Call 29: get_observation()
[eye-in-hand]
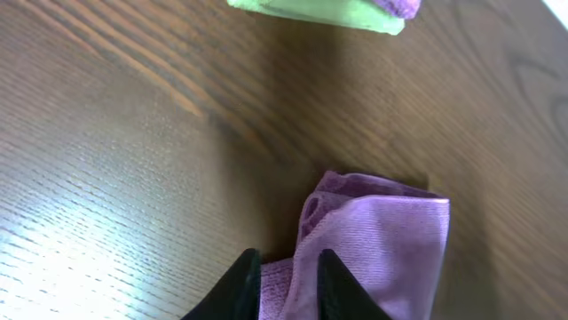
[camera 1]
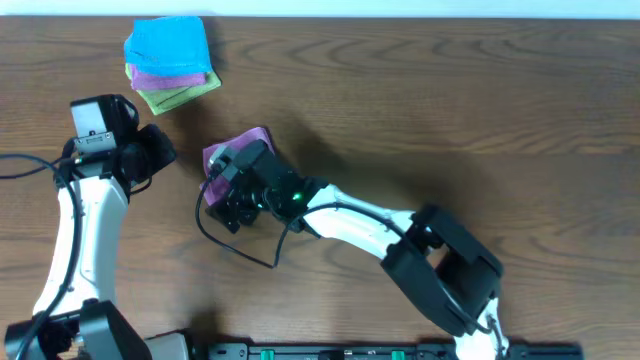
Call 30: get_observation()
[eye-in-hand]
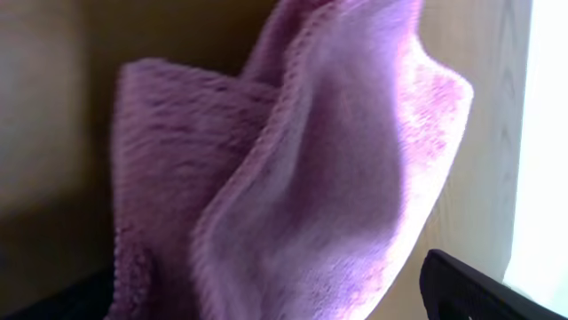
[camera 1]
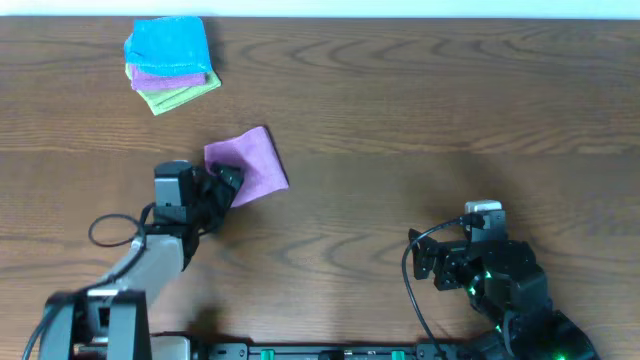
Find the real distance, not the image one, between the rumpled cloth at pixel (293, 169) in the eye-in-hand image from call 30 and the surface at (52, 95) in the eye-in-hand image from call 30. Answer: 65 mm
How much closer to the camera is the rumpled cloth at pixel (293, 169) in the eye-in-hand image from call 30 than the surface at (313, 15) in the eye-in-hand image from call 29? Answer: 140 mm
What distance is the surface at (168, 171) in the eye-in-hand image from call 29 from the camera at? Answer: 201 mm
